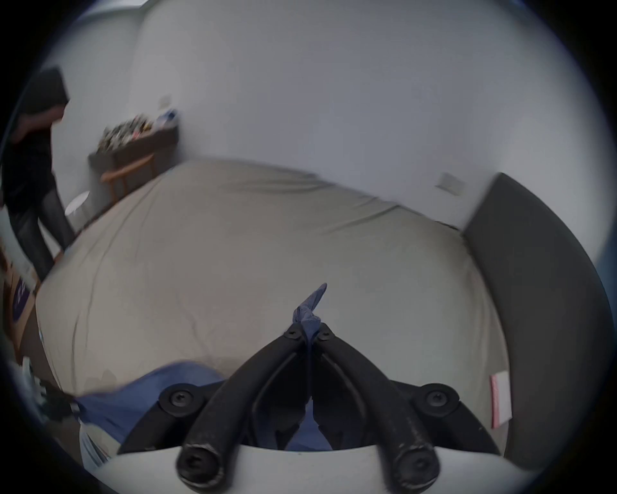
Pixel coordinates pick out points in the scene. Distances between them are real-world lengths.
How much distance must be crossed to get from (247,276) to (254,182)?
0.63 meters

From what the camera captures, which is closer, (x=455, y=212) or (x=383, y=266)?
(x=383, y=266)

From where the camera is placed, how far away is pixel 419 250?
0.76m

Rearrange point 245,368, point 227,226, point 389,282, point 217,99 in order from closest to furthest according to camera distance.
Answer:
point 245,368
point 389,282
point 227,226
point 217,99

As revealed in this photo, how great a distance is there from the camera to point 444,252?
2.593ft

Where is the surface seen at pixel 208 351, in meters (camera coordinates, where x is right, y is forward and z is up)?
(-0.228, 0.331, -0.236)

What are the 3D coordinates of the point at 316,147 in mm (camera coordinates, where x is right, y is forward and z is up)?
(42, 933, 565)

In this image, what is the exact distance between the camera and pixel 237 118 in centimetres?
90.7

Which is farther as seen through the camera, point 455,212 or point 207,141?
point 207,141

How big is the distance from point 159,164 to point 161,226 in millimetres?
937

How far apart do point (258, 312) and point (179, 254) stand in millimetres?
340

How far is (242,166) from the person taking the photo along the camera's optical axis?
1.09 metres

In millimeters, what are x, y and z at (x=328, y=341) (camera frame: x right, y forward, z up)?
(10, 84, -47)

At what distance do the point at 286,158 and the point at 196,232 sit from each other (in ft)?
2.32

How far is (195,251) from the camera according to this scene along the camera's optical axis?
529mm

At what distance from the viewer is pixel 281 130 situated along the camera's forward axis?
0.91 meters

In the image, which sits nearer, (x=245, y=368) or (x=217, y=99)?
(x=245, y=368)

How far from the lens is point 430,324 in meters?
0.47

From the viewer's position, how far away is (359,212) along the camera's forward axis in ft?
2.94

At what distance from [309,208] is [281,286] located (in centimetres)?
44.0

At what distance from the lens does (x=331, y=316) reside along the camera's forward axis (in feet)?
1.51

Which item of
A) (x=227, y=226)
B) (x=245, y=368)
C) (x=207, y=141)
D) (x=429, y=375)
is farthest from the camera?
(x=207, y=141)

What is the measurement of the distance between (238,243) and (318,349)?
0.57 meters
